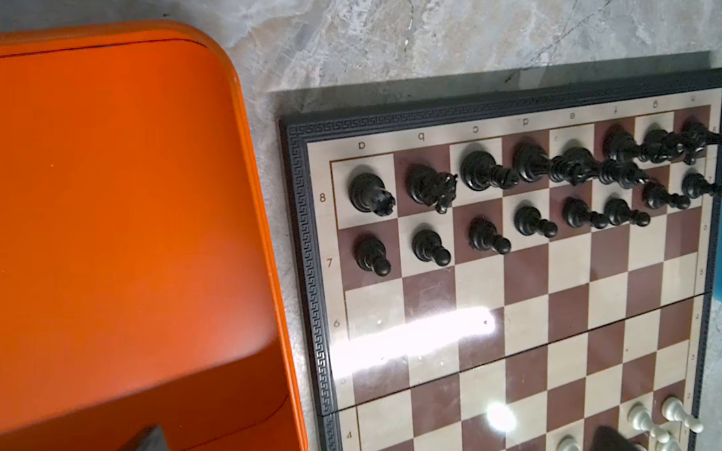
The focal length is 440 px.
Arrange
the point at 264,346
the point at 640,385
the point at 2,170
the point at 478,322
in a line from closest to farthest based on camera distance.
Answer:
the point at 2,170 < the point at 264,346 < the point at 478,322 < the point at 640,385

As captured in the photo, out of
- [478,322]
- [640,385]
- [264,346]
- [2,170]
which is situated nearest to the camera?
[2,170]

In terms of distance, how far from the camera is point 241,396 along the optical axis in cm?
23.4

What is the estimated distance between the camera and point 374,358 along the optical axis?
238 millimetres

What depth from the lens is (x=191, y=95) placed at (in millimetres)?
192

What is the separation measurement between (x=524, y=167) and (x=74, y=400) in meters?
0.241

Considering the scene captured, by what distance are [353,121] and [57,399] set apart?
0.178 m

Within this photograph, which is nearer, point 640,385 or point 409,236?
point 409,236

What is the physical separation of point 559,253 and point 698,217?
0.376 ft

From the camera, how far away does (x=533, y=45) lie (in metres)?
0.238

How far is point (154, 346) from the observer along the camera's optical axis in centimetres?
21.5

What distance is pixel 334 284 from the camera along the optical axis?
22.0 cm

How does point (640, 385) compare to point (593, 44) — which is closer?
point (593, 44)

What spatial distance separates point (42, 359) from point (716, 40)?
42.0 centimetres

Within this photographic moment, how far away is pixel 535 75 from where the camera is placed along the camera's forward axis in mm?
242

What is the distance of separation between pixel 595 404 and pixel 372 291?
189mm

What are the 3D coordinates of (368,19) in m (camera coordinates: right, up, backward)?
(0.004, 0.094, -0.209)

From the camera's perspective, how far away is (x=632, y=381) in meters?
0.305

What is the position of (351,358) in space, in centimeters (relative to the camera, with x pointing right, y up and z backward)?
(-0.4, -6.4, -23.4)

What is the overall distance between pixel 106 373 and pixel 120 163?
0.301 feet

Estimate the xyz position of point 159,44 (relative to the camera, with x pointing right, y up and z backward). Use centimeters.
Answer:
(-8.5, 7.2, -18.4)

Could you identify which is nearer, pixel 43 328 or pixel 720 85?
pixel 43 328

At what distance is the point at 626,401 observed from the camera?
30.8 centimetres
